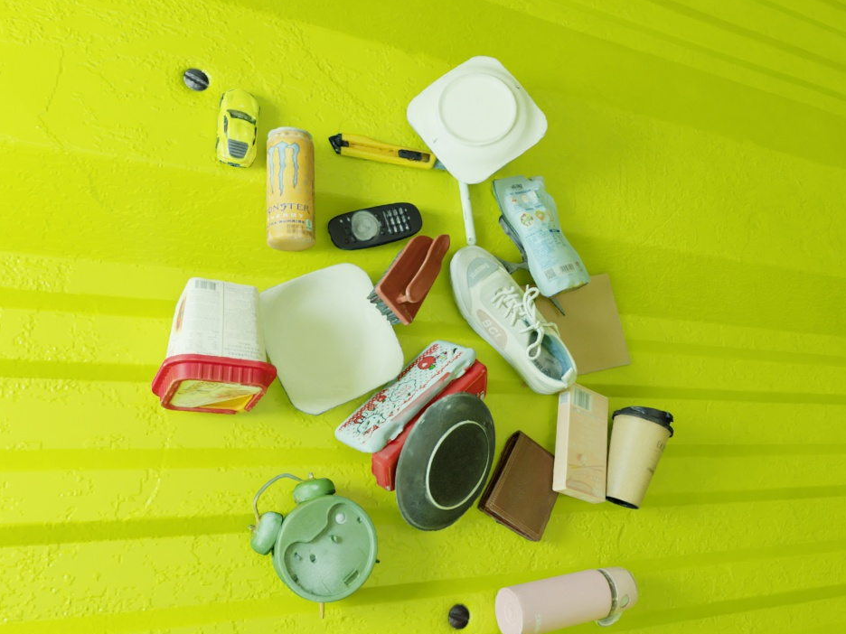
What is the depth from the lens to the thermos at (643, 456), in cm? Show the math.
Edges: (645, 406), (631, 508)
Actual span parallel to the image plane: about 14.9 cm
Apparent span = sqrt((645 - 631)^2 + (508 - 406)^2) = 103 px
Focal length: about 830 px
Depth = focal length * actual span / apparent span = 830 * 14.9 / 103 = 120.1 cm
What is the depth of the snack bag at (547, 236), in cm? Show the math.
Edges: (511, 176), (564, 291)
Actual span parallel to the image plane: about 18.7 cm
Apparent span = sqrt((564 - 511)^2 + (291 - 176)^2) = 127 px
Depth = focal length * actual span / apparent span = 830 * 18.7 / 127 = 122.2 cm
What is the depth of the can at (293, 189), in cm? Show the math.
Edges: (289, 127), (291, 251)
Actual span parallel to the image plane: about 15.4 cm
Apparent span = sqrt((291 - 289)^2 + (251 - 127)^2) = 124 px
Depth = focal length * actual span / apparent span = 830 * 15.4 / 124 = 103.1 cm
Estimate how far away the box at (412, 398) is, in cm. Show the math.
Edges: (371, 471), (481, 362)
Actual span parallel to the image plane: about 19.6 cm
Apparent span = sqrt((481 - 371)^2 + (471 - 362)^2) = 155 px
Depth = focal length * actual span / apparent span = 830 * 19.6 / 155 = 105.0 cm
